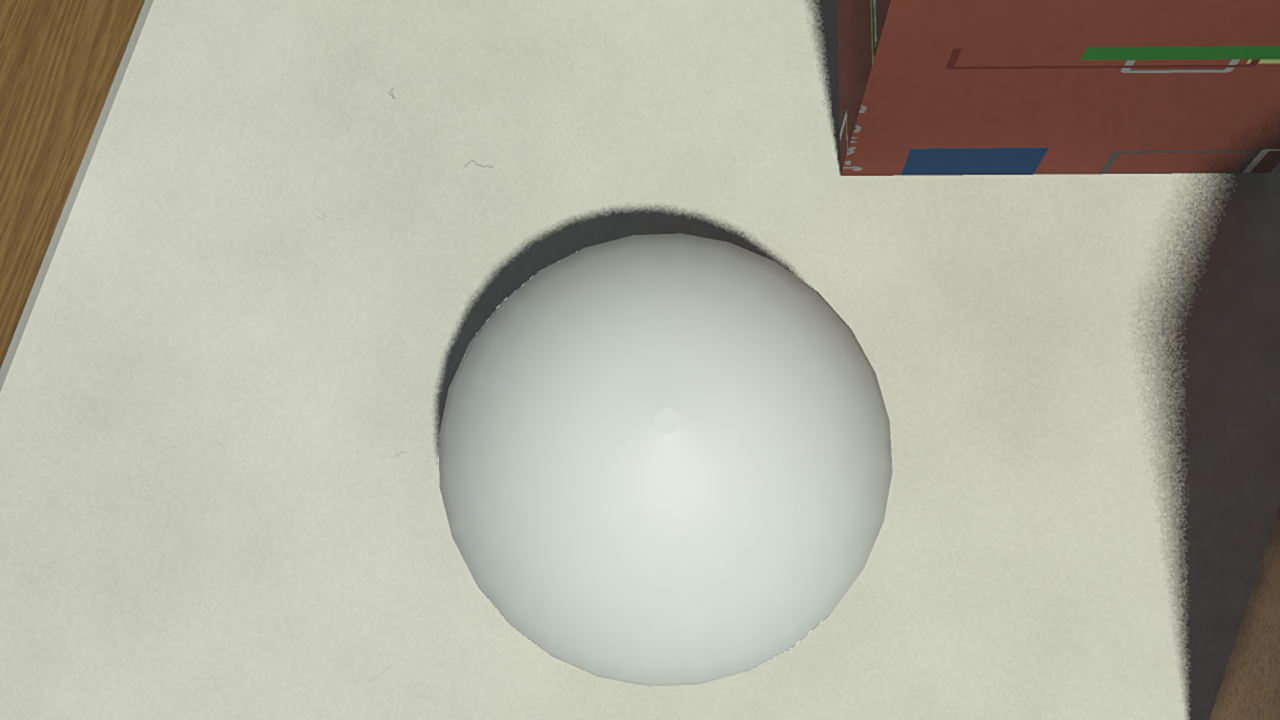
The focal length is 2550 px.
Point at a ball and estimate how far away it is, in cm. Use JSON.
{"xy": [665, 459], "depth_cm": 34.4}
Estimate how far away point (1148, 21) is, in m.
0.342
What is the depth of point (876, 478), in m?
0.363
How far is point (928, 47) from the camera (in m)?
0.352
